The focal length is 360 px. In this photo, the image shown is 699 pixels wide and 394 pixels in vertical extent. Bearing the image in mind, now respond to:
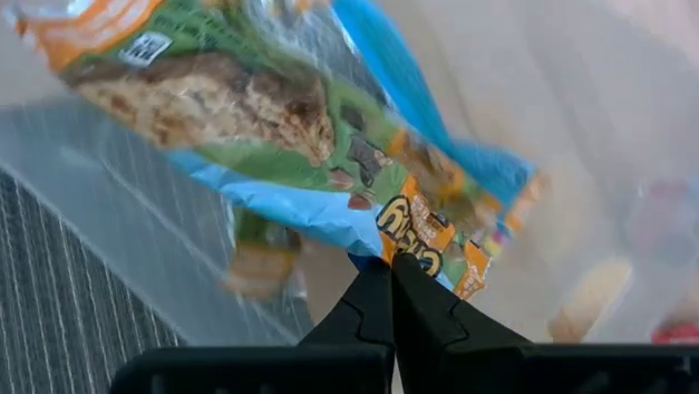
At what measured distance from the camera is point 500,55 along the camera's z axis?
0.593 feet

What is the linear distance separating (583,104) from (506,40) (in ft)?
0.162

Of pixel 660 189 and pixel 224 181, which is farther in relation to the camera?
pixel 660 189

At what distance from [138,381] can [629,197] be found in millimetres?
202

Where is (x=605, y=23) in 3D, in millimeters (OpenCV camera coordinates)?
(133, -90, 187)

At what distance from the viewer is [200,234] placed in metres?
0.156

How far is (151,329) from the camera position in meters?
0.147

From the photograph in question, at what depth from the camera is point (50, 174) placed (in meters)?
0.159

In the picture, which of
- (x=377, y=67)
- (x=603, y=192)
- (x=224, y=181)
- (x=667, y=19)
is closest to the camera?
(x=224, y=181)

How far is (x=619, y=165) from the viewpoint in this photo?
0.558 feet

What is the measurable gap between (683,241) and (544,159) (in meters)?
0.072

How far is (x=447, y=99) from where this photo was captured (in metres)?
0.175

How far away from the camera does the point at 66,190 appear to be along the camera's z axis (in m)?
0.158

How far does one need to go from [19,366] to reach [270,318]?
0.329 ft

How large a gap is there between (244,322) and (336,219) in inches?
3.06

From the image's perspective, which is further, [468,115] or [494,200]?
[468,115]

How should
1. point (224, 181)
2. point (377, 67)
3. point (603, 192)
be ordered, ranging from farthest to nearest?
point (603, 192) > point (377, 67) > point (224, 181)

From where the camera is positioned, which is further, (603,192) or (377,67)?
(603,192)

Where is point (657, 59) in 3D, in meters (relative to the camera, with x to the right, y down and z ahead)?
(0.157, -0.070, 0.183)

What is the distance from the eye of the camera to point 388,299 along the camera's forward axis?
7.5 centimetres

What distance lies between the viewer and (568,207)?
165mm

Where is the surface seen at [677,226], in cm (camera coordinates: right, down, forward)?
(15.2, 1.3, 16.4)

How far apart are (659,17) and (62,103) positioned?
300 millimetres
